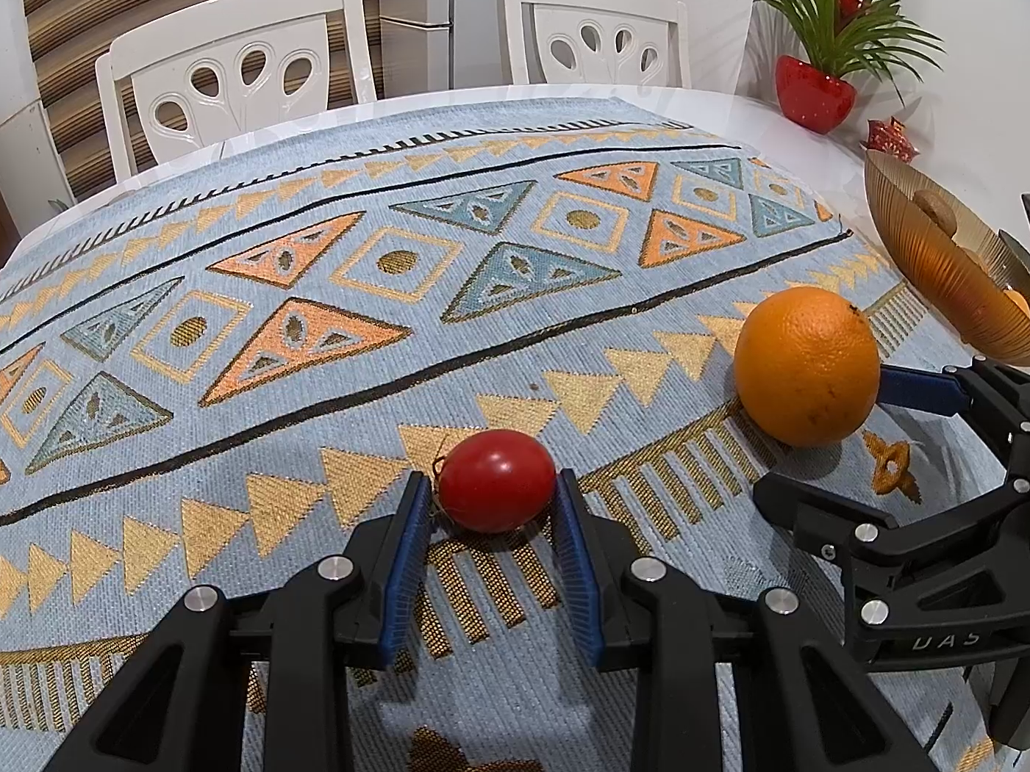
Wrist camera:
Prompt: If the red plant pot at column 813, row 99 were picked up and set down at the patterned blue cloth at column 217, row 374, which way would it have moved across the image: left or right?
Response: left

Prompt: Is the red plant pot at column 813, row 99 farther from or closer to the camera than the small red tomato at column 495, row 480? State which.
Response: farther

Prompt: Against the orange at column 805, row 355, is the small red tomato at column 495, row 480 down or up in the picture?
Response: down

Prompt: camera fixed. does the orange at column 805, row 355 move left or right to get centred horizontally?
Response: left

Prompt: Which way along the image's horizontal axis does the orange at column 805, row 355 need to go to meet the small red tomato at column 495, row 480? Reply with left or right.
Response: left

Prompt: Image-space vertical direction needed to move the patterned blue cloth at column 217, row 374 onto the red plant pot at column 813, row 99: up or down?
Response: up

